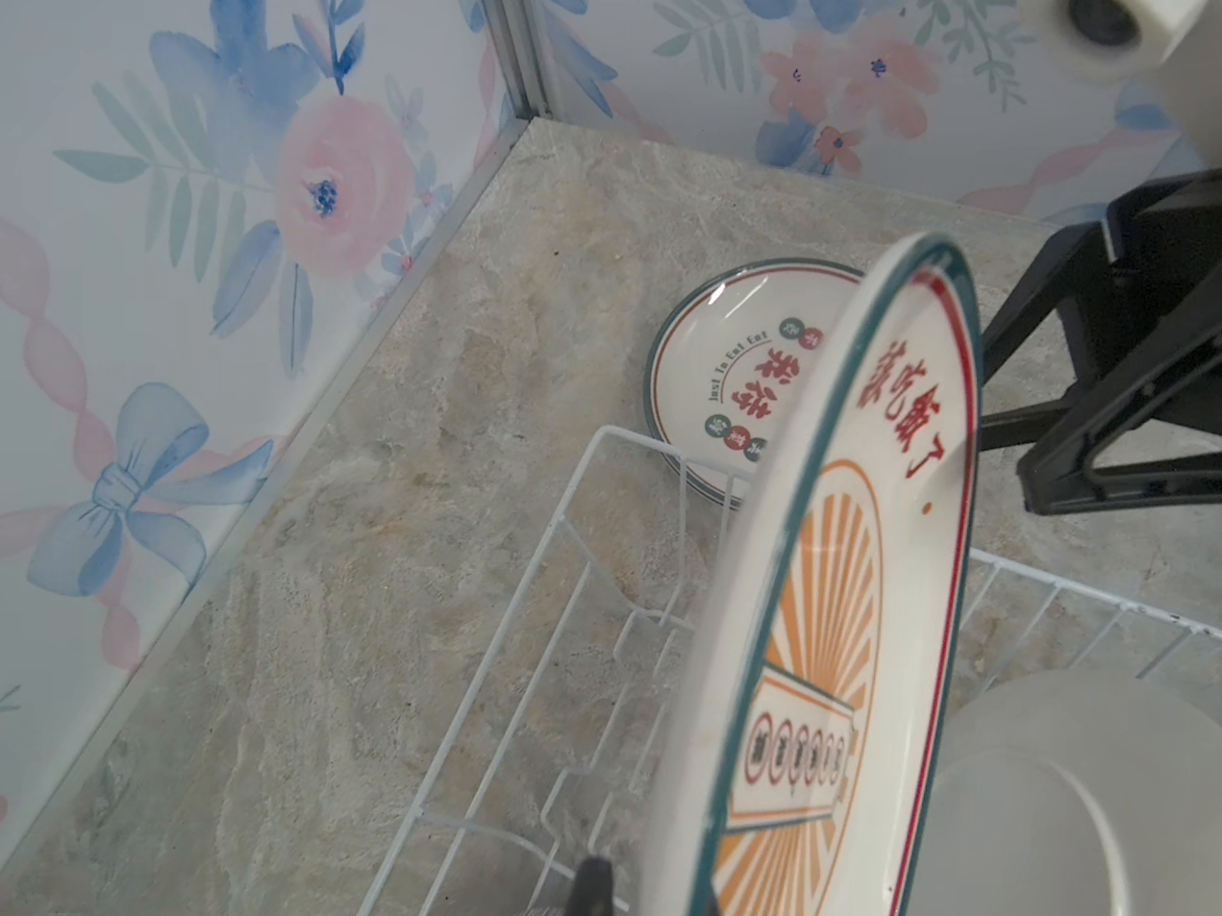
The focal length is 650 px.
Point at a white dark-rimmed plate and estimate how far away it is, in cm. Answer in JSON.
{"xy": [742, 336], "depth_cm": 48.5}
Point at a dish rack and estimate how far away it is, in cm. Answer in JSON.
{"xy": [531, 793], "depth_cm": 39.2}
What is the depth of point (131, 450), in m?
0.434
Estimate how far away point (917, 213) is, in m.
0.524
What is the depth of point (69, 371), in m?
0.389
